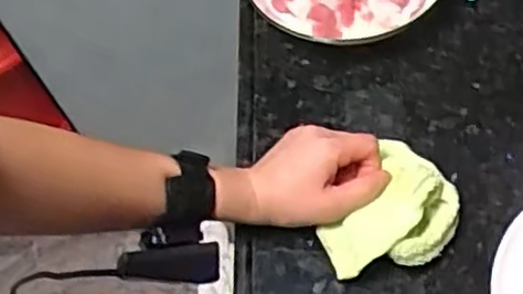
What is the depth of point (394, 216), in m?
0.52
